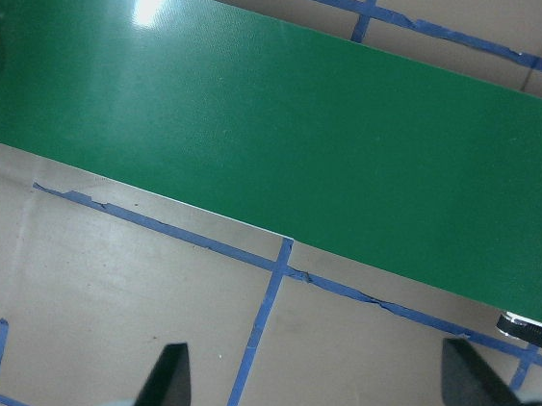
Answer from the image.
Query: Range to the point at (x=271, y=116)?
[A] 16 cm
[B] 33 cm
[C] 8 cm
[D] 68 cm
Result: [B] 33 cm
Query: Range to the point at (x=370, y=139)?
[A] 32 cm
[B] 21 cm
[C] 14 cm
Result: [A] 32 cm
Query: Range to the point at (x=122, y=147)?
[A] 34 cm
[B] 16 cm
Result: [A] 34 cm
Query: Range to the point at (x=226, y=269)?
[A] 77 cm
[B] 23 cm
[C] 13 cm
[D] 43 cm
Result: [D] 43 cm
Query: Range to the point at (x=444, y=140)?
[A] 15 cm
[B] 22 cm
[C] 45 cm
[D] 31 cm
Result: [D] 31 cm
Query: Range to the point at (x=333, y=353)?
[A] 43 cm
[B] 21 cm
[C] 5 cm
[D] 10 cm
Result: [A] 43 cm
